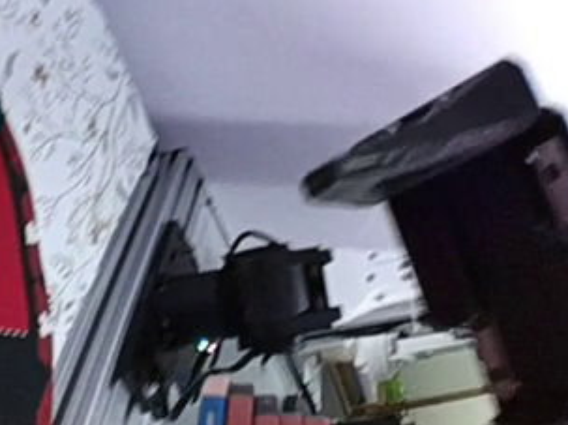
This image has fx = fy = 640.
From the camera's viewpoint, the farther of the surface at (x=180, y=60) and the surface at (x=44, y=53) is the surface at (x=180, y=60).
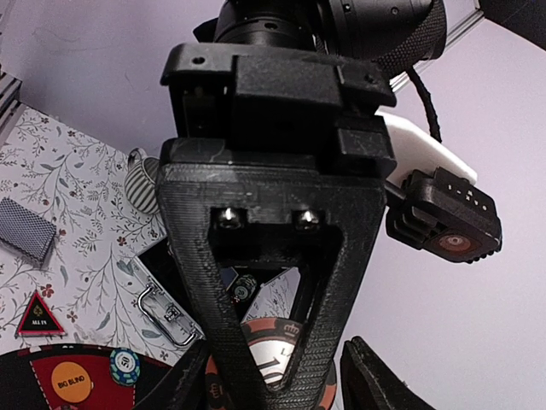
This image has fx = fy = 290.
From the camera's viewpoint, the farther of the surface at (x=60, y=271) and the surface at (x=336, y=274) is the surface at (x=60, y=271).
